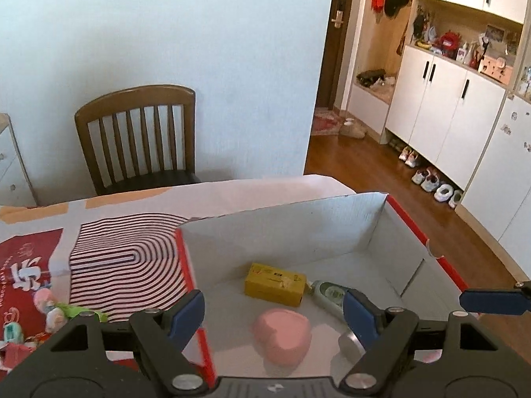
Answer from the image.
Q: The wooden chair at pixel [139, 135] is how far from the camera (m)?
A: 1.038 metres.
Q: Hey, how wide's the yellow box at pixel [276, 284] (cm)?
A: 4.3 centimetres.
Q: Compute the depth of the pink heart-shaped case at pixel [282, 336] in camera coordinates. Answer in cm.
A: 31.1 centimetres.
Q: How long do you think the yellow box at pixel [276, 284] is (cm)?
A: 7.3 centimetres.
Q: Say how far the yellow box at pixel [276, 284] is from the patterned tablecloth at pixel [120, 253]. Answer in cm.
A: 22.5 centimetres.
